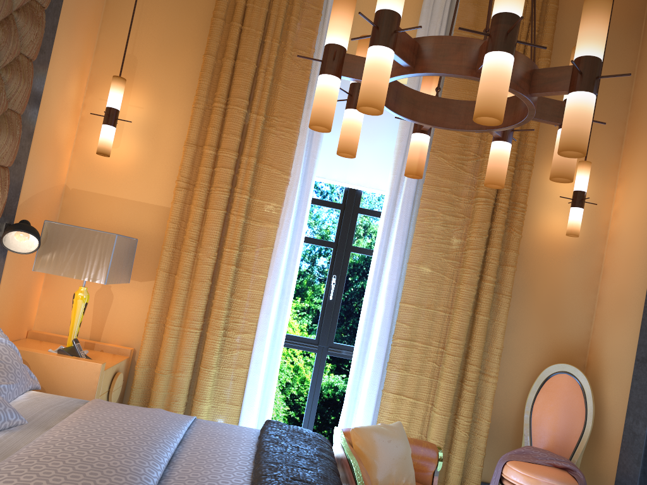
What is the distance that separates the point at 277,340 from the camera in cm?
387

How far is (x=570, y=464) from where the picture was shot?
138 inches

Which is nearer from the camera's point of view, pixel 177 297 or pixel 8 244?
pixel 8 244

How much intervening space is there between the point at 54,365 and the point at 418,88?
2970mm

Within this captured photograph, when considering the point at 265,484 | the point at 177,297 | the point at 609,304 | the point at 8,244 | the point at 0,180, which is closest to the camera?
the point at 265,484

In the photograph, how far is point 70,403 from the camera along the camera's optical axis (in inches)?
113

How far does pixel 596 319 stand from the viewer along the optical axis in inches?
161

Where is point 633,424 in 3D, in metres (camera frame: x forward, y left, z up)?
(3.42, -1.89, -1.04)

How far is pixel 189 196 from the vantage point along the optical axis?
3.80 m

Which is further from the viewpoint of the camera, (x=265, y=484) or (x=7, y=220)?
(x=7, y=220)

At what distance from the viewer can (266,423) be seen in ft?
9.74

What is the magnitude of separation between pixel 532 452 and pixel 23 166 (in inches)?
141

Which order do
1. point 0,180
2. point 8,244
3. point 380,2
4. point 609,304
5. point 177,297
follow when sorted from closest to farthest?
point 380,2, point 0,180, point 8,244, point 177,297, point 609,304

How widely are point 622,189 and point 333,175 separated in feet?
6.93

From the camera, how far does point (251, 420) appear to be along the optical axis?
3757mm

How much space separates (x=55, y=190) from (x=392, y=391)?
2.66 metres

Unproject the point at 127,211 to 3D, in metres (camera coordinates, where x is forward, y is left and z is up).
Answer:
(3.91, 1.37, 0.30)

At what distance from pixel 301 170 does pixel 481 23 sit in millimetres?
1673

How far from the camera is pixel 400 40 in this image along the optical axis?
1.84 meters

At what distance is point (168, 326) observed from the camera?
3687 millimetres

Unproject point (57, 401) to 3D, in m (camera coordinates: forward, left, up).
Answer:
(2.84, 1.35, -0.75)

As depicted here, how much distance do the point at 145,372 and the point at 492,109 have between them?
2.93 meters
